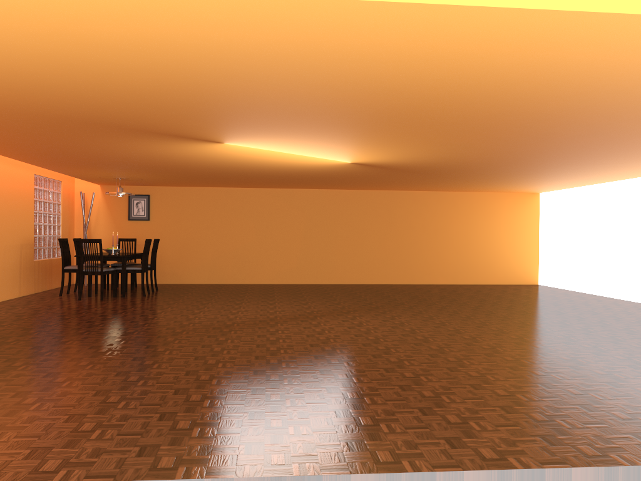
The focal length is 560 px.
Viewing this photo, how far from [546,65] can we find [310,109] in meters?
1.54

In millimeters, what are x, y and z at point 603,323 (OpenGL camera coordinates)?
(2901, -849, -5684)

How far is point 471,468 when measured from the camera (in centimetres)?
207

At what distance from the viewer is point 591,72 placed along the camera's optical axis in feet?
9.35

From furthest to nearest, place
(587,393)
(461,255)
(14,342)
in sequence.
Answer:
(461,255) → (14,342) → (587,393)

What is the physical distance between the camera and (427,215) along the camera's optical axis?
33.5 feet

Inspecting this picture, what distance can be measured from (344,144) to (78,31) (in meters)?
3.08

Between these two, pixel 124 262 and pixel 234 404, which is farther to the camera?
pixel 124 262

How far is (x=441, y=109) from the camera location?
369 centimetres

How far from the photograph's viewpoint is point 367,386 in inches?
126

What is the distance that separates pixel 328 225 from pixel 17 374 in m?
7.01

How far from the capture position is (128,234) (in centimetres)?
971

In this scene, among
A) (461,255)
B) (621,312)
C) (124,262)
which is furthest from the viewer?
(461,255)

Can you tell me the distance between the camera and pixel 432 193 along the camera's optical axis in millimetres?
10210

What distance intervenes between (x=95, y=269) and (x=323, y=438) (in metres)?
5.73

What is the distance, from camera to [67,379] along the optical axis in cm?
329

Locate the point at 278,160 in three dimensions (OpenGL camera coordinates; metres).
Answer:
(-0.47, 0.90, -6.23)

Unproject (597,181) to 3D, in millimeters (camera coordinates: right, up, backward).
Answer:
(4122, 871, -8261)

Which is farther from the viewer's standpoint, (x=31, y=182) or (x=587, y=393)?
(x=31, y=182)

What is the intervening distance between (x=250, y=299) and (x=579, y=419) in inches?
212

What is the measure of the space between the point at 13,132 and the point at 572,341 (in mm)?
5030

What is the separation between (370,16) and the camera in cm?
215
